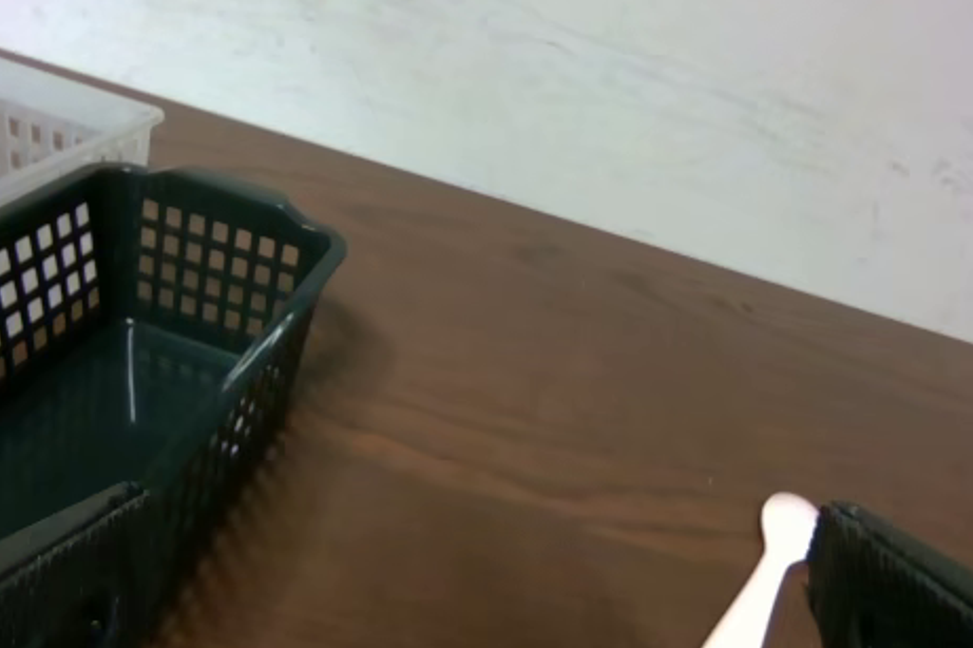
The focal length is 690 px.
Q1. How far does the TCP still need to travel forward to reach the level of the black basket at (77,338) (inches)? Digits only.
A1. 8.5

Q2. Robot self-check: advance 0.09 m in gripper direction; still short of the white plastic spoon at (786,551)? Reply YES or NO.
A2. YES

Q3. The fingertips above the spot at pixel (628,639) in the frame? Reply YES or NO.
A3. YES

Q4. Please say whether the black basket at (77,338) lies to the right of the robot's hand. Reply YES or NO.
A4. NO

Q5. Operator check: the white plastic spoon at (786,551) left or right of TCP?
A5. right

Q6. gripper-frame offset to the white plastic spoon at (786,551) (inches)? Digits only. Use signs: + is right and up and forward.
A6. (6.0, -7.5, 7.5)

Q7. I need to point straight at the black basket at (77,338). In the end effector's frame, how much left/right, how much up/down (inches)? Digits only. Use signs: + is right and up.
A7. (-7.7, -3.3)

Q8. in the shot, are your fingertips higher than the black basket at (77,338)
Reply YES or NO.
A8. NO

